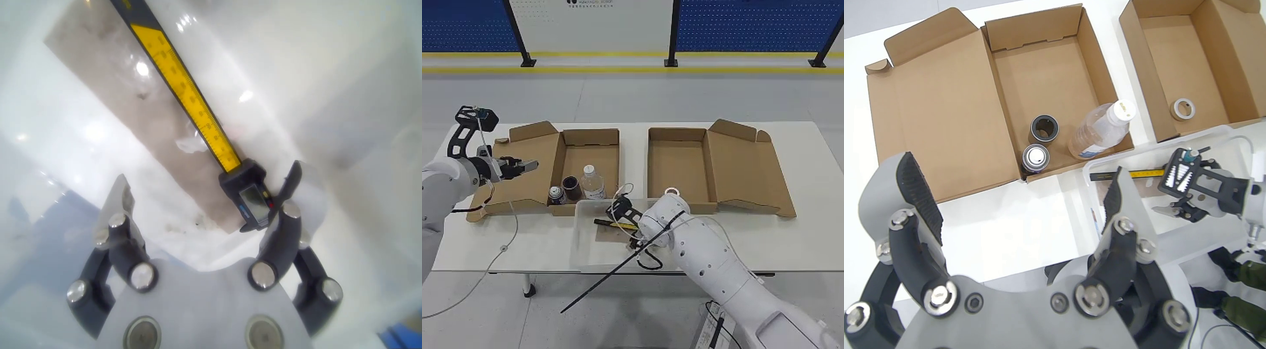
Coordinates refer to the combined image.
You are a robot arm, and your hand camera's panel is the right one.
### Estimate depth: the bin seen at (1244, 143). Roughly is fine. Say it as you would aloud.
fifty-two centimetres

### What's the depth of the can seen at (1035, 156) in this frame? Roughly is fine. Say it as you would aloud.
thirty-two centimetres

### How far away does pixel (1193, 284) sit from the point where this was shot? Roughly is fine. Say it as you would aloud.
one hundred twenty-six centimetres

### If I drew a straight line from the bottle seen at (1096, 134) to the can seen at (1035, 156), how long would it be? Roughly is fine. Say it as you would aloud.
ten centimetres

### In this picture, how far from the camera is the bottle seen at (1096, 134)? Roughly is fine. Say it as you would aloud.
thirty centimetres

